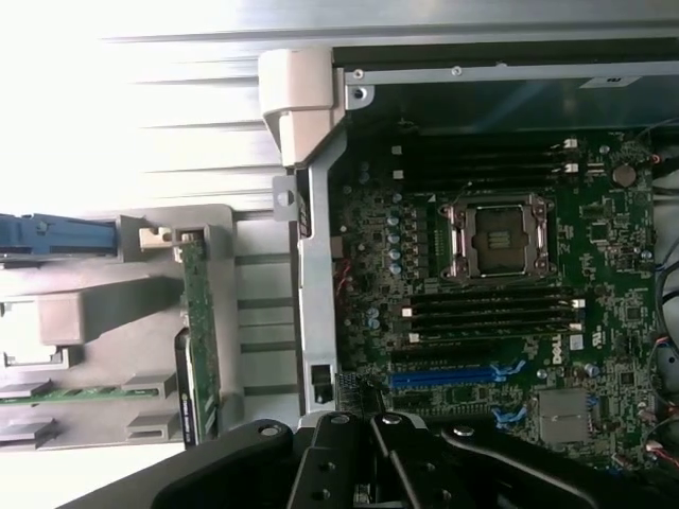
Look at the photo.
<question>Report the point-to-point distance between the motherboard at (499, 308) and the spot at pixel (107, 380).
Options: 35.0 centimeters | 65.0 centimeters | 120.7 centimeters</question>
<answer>35.0 centimeters</answer>
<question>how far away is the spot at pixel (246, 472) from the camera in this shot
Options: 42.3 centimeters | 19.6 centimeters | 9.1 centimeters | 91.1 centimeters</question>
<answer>9.1 centimeters</answer>
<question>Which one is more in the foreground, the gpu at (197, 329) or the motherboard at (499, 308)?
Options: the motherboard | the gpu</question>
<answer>the gpu</answer>
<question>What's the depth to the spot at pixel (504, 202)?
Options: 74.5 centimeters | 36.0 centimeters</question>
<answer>36.0 centimeters</answer>
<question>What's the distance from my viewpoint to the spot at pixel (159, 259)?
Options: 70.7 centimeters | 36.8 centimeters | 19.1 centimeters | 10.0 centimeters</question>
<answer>36.8 centimeters</answer>
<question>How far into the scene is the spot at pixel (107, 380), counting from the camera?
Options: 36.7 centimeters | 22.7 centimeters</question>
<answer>36.7 centimeters</answer>
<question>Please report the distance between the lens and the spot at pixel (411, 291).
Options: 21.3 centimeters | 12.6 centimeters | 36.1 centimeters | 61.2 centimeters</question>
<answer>36.1 centimeters</answer>
